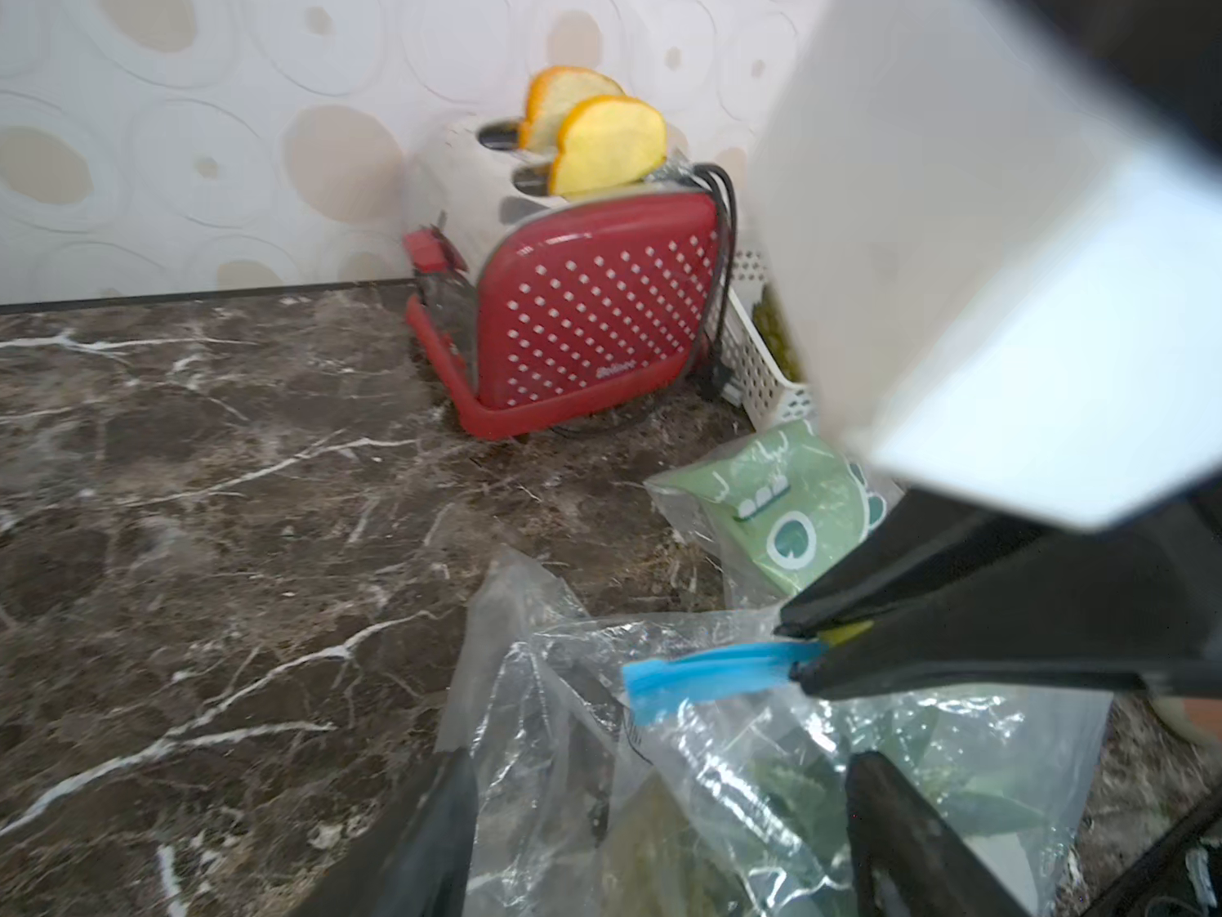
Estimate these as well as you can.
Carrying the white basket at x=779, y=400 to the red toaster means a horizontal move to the left in the frame.
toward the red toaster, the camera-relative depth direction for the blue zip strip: farther
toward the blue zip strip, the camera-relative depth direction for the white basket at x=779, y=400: closer
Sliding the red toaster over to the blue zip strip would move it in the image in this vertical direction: down.
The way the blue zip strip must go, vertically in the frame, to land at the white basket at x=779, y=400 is up.
